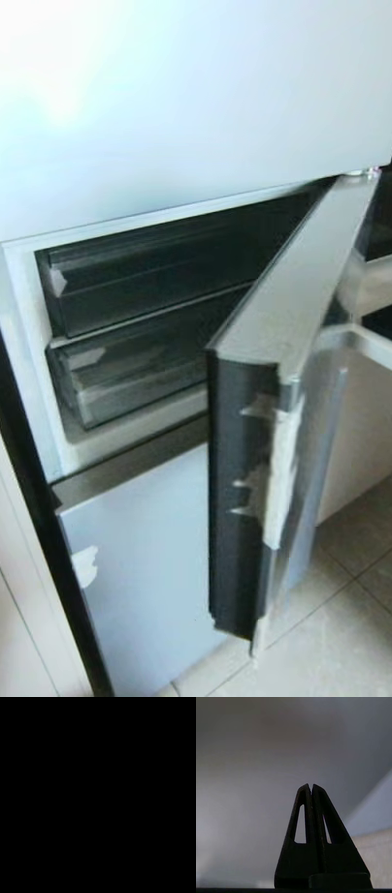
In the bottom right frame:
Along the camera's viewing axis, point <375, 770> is 23.1 inches out.
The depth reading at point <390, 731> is 18.3 inches.
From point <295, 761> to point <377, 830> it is 31.4 inches.
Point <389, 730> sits 18.3 inches from the camera.
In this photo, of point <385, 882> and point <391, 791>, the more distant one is point <385, 882>.
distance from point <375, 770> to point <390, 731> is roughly 6.0 inches
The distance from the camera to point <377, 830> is 41.4 inches.
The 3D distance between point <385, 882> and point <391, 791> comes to 21.3 inches.
